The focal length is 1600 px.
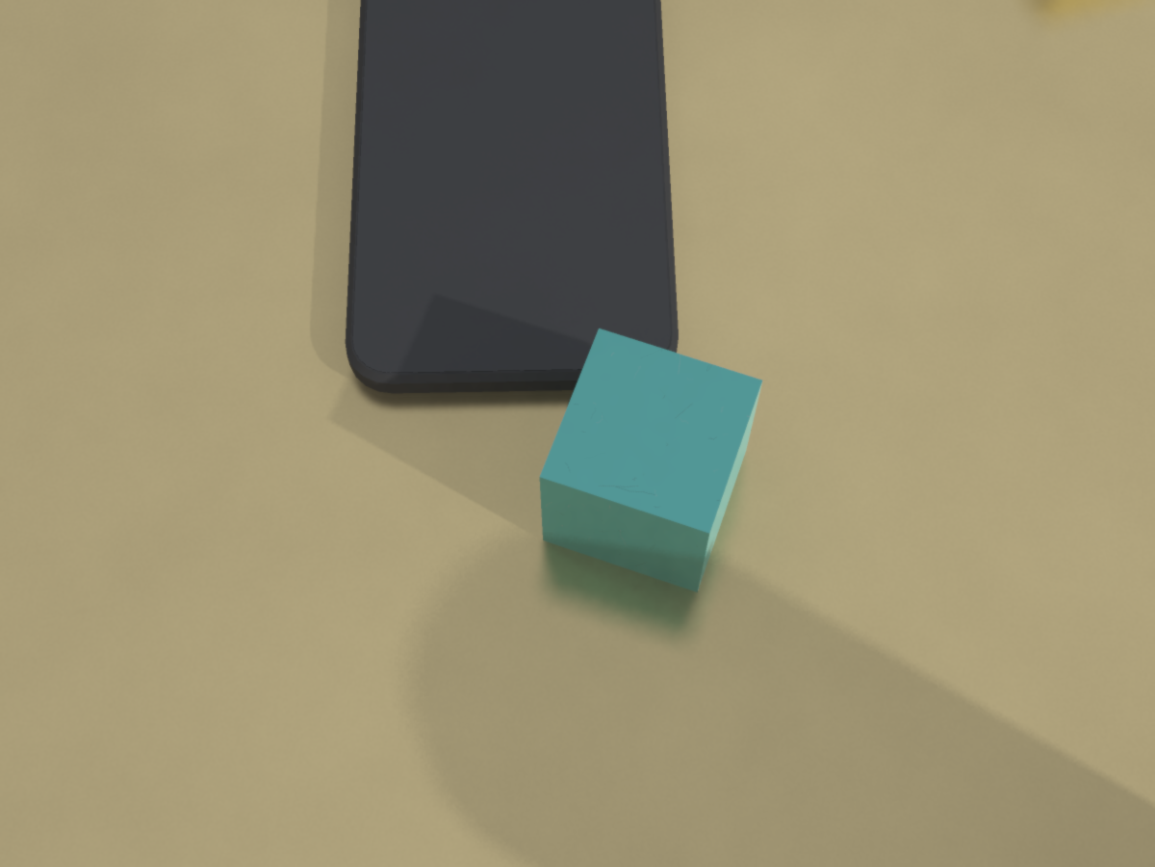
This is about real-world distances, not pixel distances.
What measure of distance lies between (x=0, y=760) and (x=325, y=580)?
0.251 feet

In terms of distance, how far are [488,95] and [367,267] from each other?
0.056 m

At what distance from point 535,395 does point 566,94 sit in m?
0.079

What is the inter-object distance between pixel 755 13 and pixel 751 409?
13.6 centimetres

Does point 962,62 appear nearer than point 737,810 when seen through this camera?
No

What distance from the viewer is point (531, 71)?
39.8cm

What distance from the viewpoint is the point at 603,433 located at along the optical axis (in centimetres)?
32.6

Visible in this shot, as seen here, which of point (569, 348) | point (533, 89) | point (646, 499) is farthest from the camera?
point (533, 89)

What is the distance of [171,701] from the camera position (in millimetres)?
340

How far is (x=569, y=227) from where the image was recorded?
379mm

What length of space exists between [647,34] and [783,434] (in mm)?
111

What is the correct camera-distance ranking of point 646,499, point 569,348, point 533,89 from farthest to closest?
point 533,89 > point 569,348 > point 646,499

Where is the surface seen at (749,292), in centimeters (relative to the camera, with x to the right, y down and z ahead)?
(4.1, -3.4, 38.1)

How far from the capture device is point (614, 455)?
32.4 centimetres

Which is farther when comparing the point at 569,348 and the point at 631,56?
the point at 631,56

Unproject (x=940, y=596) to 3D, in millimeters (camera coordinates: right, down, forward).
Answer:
(79, 36, 350)

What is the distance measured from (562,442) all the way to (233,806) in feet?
0.333

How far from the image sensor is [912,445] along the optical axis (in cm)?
36.5

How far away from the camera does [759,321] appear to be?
1.240ft

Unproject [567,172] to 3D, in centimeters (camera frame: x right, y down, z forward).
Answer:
(-0.2, -6.3, 38.5)

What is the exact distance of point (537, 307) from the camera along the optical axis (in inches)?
14.56

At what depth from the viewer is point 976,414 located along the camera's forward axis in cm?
36.8

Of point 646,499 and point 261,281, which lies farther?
point 261,281
